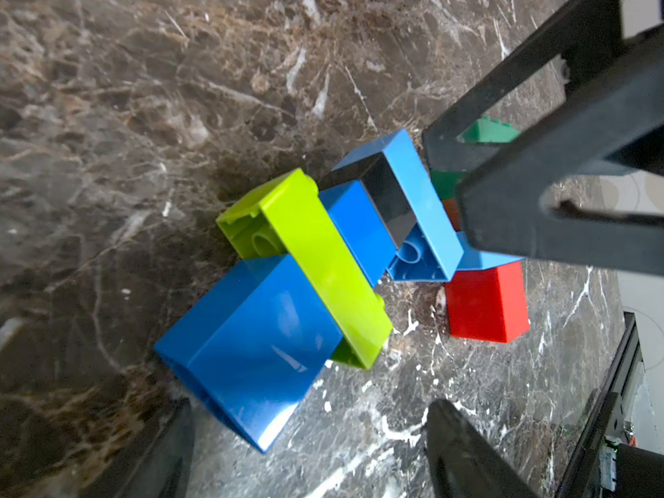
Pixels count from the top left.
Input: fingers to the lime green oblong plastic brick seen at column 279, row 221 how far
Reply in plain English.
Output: The gap from the gripper tips to the lime green oblong plastic brick seen at column 279, row 221 is around 5.3 centimetres.
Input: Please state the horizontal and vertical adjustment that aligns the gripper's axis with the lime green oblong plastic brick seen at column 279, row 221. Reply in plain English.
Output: In the gripper's own frame, pointing the fingers straight at the lime green oblong plastic brick seen at column 279, row 221 calls for a shift of 0.8 centimetres to the left and 4.7 centimetres up.
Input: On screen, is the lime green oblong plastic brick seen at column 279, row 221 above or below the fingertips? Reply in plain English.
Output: The lime green oblong plastic brick seen at column 279, row 221 appears above the fingertips in the 2D image.
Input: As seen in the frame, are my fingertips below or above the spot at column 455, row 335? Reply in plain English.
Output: In the frame, the fingertips are below the spot at column 455, row 335.
